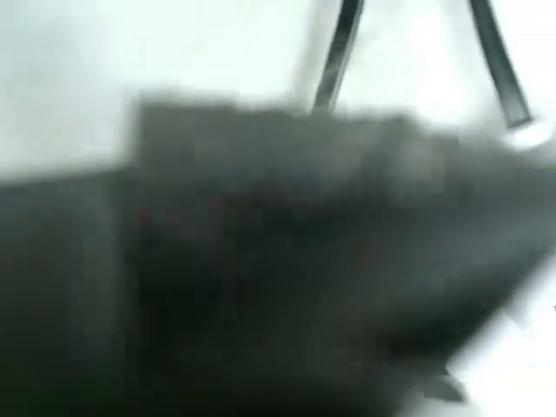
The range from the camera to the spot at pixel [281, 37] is 9cm.
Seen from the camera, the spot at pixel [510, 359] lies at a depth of 14cm.
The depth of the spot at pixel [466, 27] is 9cm.
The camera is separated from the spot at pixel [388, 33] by 9cm.
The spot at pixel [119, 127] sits 10cm from the camera.
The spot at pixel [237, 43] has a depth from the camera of 10cm.
